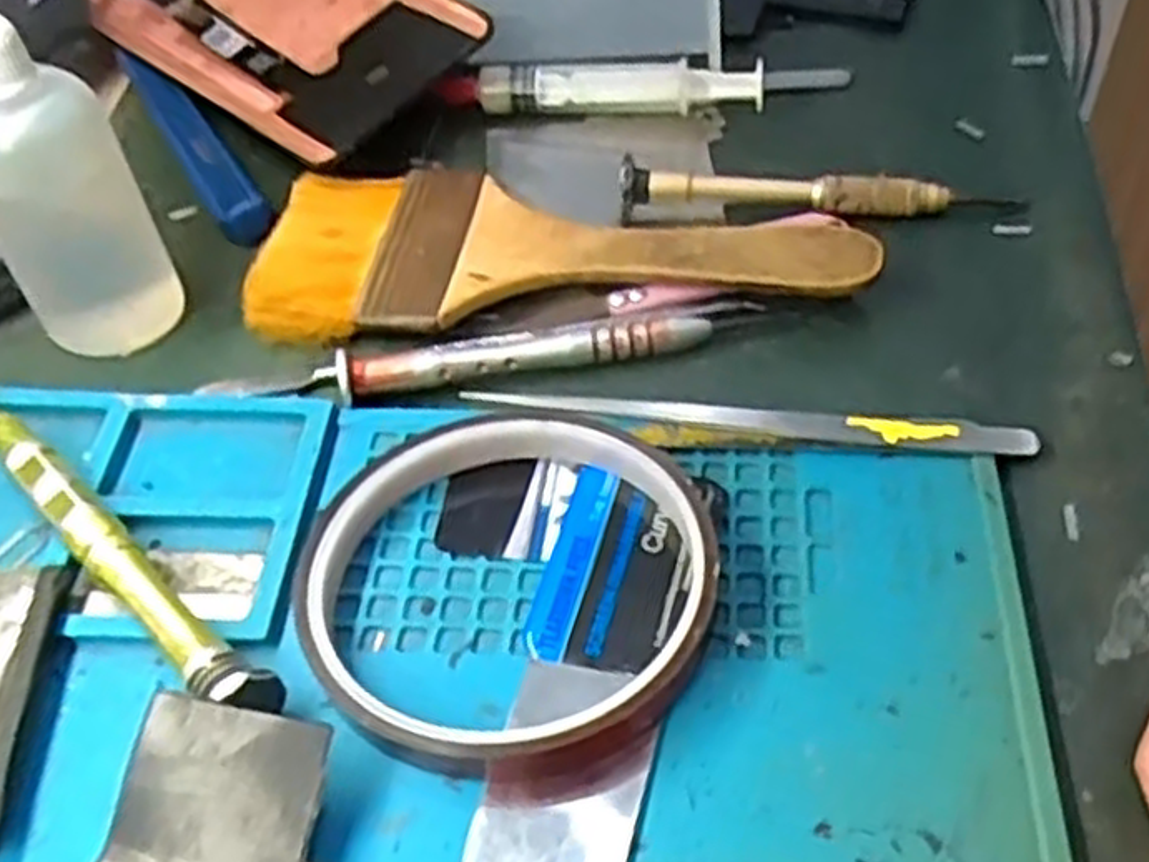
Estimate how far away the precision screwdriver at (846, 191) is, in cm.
31.8
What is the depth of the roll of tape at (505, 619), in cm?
23.8
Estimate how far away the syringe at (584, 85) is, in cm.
34.7
